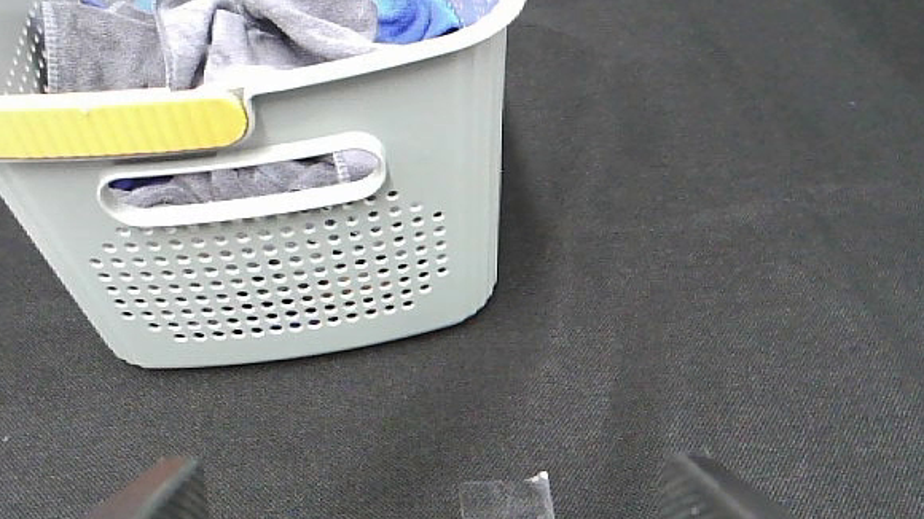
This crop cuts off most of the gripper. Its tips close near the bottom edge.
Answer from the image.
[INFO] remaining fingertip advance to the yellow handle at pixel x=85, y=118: 20.5cm
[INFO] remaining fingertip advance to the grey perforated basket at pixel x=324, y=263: 26.4cm
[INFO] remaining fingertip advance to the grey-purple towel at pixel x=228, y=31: 39.7cm
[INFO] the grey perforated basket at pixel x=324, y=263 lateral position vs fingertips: Left 4.8cm
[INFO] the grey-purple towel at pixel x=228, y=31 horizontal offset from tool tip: Left 11.4cm
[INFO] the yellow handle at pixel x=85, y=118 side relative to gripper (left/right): Left
